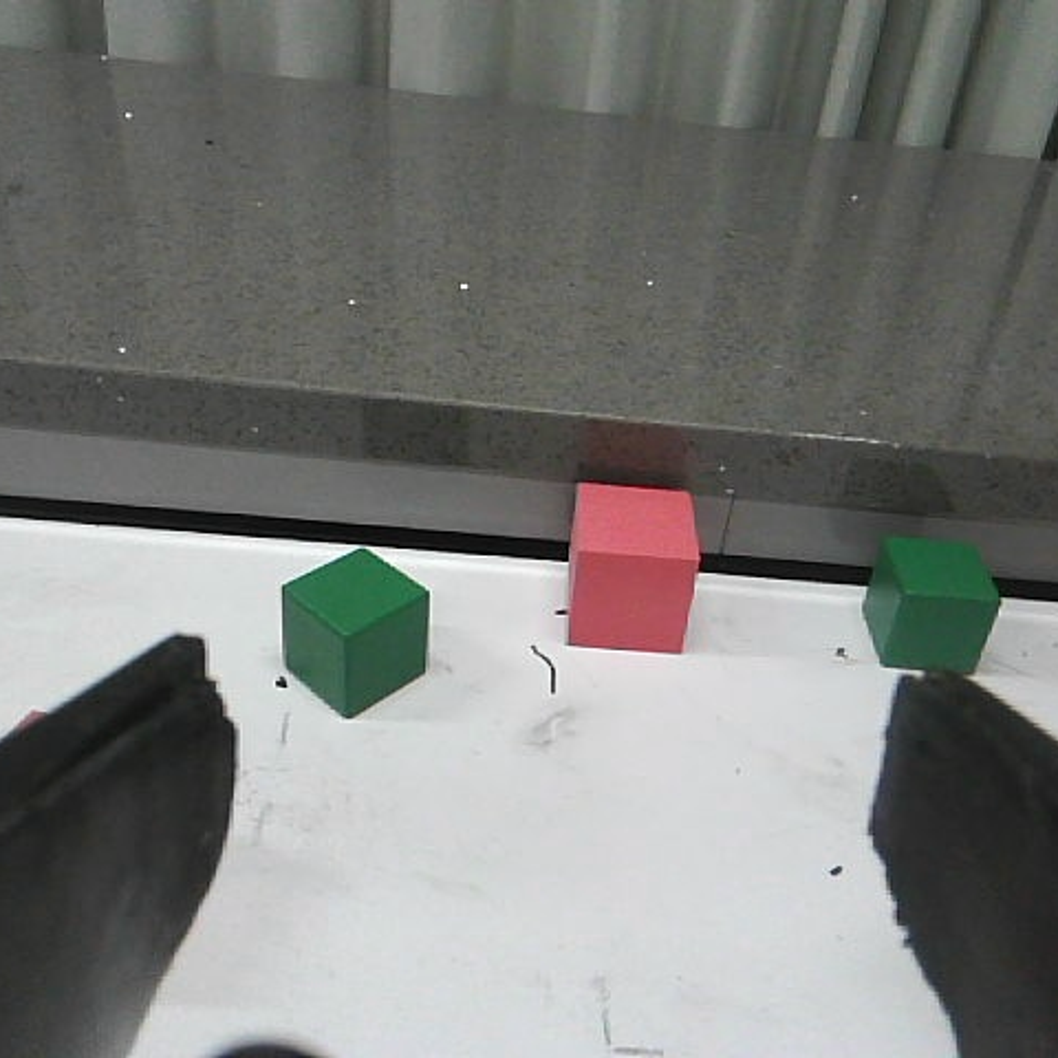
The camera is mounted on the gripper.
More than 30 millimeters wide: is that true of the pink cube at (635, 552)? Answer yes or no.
Yes.
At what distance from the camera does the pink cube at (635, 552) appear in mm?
Somewhere near 512 millimeters.
